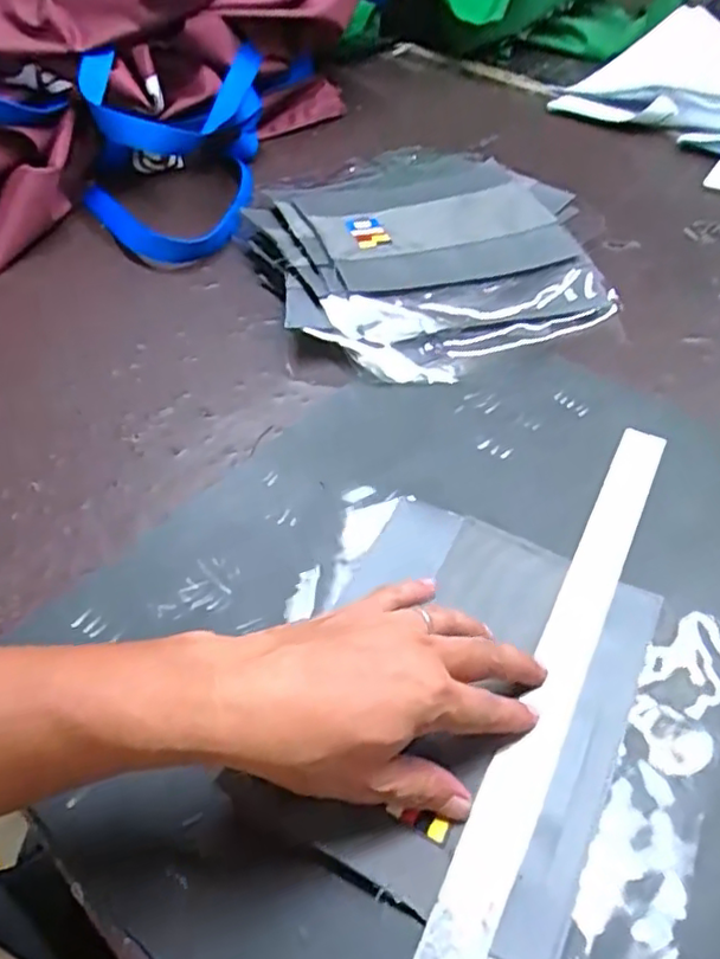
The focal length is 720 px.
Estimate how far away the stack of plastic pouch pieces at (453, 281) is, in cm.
66.3
